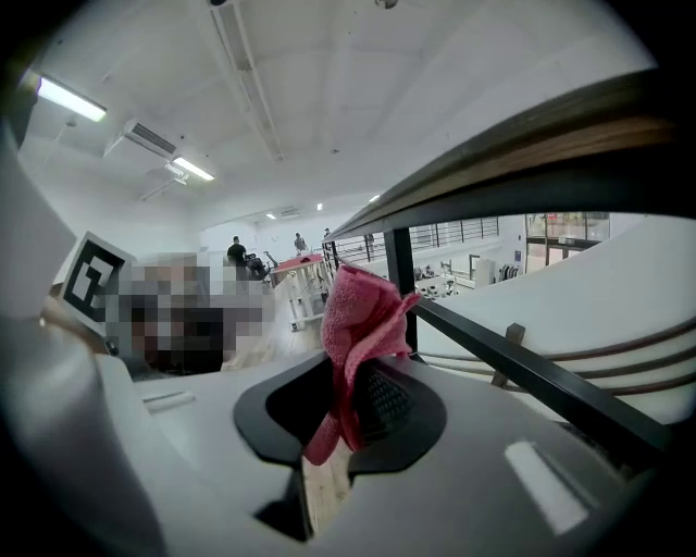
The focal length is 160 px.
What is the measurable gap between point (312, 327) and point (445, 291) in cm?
509.2

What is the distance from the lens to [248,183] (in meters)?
3.412

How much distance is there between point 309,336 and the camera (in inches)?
62.01

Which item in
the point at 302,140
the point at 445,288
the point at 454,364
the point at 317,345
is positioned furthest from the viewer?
the point at 445,288

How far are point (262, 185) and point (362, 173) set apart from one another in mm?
2576

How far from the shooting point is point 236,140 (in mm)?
2252

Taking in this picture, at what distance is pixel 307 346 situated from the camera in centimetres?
140.4

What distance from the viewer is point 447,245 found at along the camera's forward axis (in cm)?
475.2

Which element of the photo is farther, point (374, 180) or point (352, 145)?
point (374, 180)

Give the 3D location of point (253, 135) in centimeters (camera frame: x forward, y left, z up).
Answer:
(229.7, 176.1, 253.8)

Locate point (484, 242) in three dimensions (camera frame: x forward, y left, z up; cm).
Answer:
(480.8, -488.2, 101.6)

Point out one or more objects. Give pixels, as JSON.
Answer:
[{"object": "pink cloth", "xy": [364, 314]}]

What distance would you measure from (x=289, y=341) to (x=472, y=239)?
620.5 centimetres

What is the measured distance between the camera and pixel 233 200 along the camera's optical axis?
3.561 meters

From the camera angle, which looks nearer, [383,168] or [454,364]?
[454,364]

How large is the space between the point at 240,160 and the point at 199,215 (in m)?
2.043

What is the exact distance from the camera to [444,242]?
15.732 feet

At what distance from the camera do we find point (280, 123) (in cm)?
226.0
